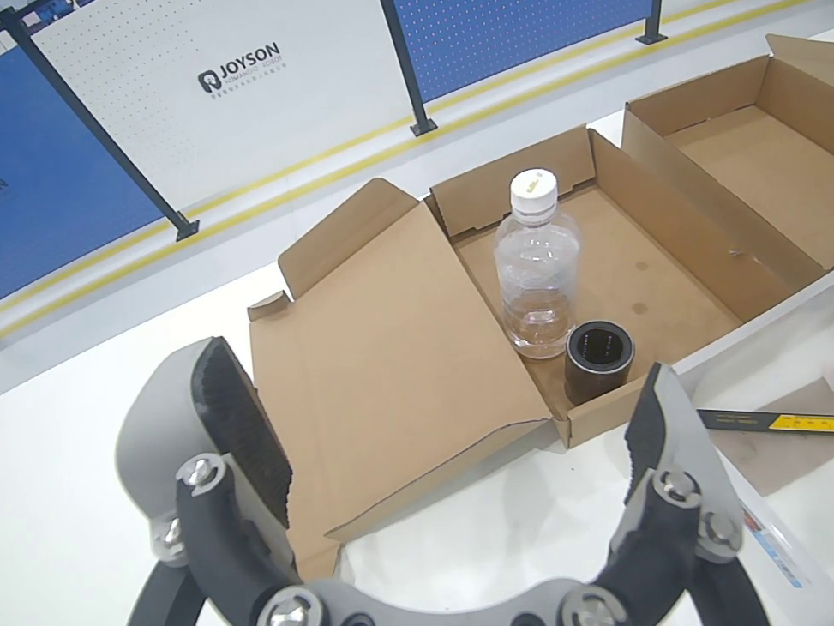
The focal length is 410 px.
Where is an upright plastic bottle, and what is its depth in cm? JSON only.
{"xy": [537, 277], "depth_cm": 30.6}
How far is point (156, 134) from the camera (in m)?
1.942
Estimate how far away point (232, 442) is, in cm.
10.2
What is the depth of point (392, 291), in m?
0.434
